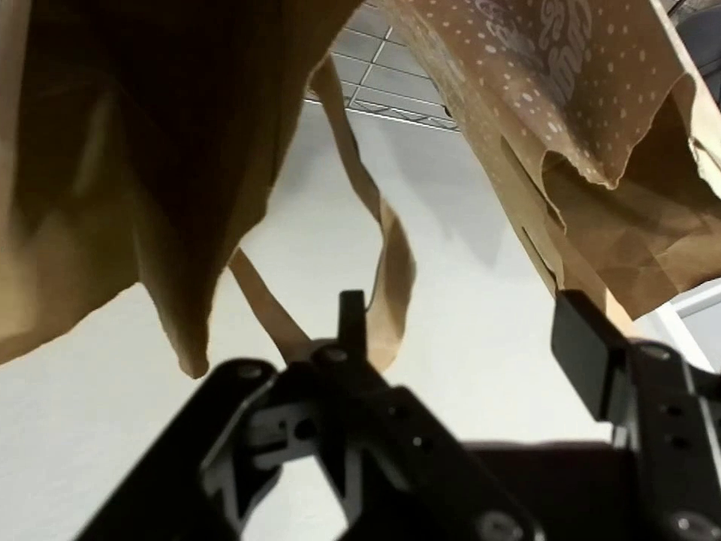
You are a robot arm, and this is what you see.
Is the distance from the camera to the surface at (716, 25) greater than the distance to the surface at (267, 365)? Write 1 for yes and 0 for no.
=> 1
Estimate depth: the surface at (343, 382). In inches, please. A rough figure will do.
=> 4 in
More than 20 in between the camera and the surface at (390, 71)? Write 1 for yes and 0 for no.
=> 1
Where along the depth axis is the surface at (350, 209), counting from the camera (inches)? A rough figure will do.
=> 28 in
